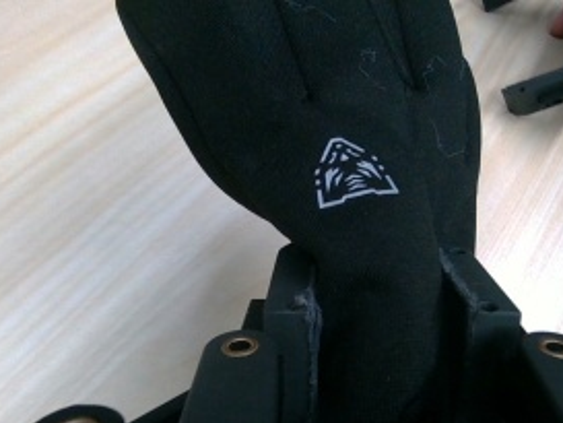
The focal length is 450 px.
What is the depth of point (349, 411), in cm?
8.1
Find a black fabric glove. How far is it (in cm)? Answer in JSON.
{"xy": [318, 89], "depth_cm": 9.3}
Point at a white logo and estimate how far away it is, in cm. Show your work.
Pixel: (351, 176)
Edges: (317, 175), (377, 163)
Size in pixels = sqrt((377 - 317)**2 + (175 - 163)**2) = 61 px
True size ~ 1.2 cm
Depth = focal length * true size / size in pixels = 450 * 1.2 / 61 = 8.9 cm
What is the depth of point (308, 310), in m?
0.078
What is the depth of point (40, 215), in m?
0.200
